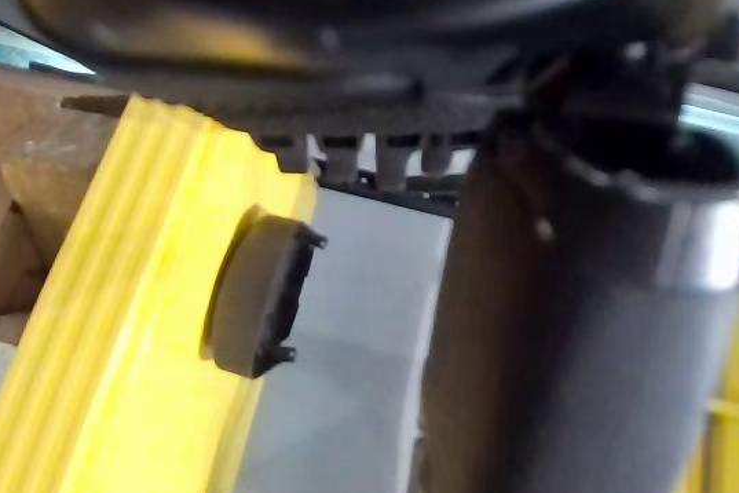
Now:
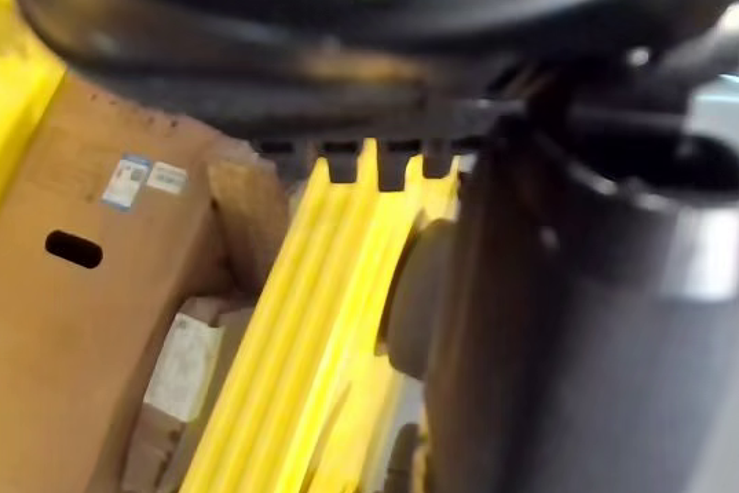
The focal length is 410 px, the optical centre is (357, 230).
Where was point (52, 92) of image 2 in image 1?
out of view
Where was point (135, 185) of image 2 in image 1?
out of view
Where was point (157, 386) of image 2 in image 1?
out of view
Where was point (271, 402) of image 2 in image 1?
[43, 431]
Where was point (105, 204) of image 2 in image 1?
out of view
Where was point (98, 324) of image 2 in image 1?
out of view
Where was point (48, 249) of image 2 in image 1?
out of view
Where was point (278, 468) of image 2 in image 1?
out of view
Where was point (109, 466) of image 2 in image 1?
out of view
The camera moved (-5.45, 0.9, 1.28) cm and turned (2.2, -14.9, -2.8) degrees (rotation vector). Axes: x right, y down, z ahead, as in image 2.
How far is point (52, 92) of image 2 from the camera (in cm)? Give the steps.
Same point in image 1: out of view, so can't triangulate
Estimated depth ≈ 55.0 cm
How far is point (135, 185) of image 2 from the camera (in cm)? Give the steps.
Same point in image 1: out of view, so can't triangulate
Estimated depth ≈ 46.2 cm
